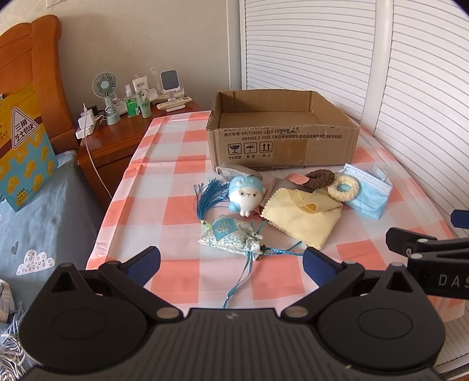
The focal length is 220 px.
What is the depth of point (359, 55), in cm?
44.5
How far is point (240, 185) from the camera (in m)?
0.276
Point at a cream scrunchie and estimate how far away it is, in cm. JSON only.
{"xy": [343, 188], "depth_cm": 28.9}
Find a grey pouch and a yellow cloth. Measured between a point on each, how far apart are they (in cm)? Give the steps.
Grey pouch: at (237, 171), depth ~ 27.4 cm
Yellow cloth: at (302, 217), depth ~ 25.7 cm
Gap across the image ~ 9.6 cm
Depth gap = 27.4 - 25.7 = 1.7 cm
Straight-line distance = sqrt(gap across the image**2 + depth gap**2) = sqrt(9.6**2 + 1.7**2) = 9.7 cm
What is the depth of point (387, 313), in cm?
4.9
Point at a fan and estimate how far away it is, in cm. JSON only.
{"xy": [107, 97], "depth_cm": 67.3}
